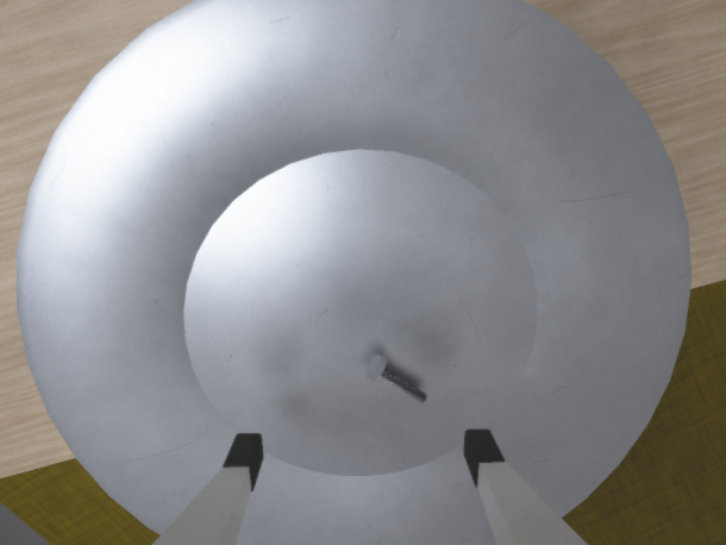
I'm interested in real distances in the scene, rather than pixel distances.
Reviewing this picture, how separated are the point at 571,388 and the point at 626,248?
2.32 inches

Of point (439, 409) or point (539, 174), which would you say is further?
point (439, 409)

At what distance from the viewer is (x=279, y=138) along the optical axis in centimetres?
13.5

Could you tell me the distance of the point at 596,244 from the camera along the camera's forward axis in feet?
0.483

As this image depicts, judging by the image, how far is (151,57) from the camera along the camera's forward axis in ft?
0.390

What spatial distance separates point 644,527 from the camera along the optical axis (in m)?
0.203

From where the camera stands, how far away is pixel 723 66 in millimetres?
142

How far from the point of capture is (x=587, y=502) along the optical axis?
196 millimetres

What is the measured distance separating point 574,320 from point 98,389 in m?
0.181

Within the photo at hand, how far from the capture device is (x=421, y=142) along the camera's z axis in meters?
0.139

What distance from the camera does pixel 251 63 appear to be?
123 mm

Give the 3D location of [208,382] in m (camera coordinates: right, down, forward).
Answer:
(-0.061, 0.044, 0.162)

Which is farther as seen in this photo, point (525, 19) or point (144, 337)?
point (144, 337)

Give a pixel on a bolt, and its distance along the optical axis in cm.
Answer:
(380, 369), 15.5 cm

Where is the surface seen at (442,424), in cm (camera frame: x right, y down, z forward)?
(3.3, 6.4, 17.4)

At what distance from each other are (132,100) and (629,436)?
0.217 meters

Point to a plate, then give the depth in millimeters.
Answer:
(344, 244), 149 millimeters

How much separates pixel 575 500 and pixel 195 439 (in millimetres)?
160
